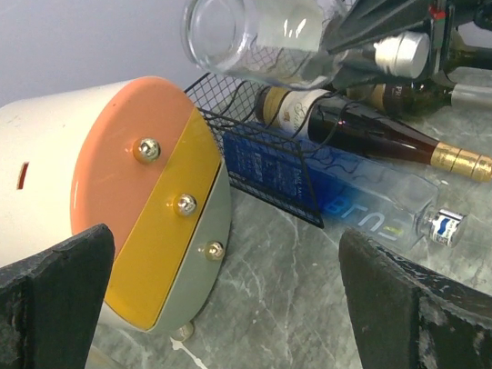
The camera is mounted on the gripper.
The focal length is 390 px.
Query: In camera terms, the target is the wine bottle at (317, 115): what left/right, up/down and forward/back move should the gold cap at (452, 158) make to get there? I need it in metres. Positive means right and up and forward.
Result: -0.135, +0.063, +0.083
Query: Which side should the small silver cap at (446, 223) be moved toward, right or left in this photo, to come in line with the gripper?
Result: left
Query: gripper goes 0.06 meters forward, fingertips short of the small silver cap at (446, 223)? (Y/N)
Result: Y
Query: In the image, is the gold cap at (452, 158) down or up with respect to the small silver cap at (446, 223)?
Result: up
